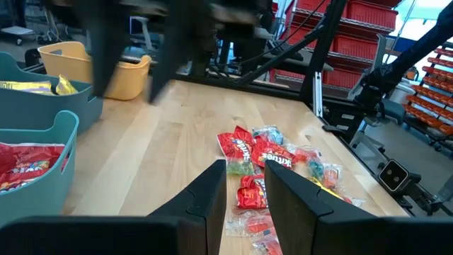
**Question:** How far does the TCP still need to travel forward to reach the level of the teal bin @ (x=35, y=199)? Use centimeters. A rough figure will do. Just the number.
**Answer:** 6

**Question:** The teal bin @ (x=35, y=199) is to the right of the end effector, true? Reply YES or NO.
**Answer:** NO

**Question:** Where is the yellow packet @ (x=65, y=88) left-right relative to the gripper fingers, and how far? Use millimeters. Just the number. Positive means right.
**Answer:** -271

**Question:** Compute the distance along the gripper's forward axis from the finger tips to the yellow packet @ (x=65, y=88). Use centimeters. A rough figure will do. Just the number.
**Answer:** 27

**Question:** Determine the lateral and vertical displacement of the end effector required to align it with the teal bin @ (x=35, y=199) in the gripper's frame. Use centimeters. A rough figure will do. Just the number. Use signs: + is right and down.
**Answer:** [-17, 6]

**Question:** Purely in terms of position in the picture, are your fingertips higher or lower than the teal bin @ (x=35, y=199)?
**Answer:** higher

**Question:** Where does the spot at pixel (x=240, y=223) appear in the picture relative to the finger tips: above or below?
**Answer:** below

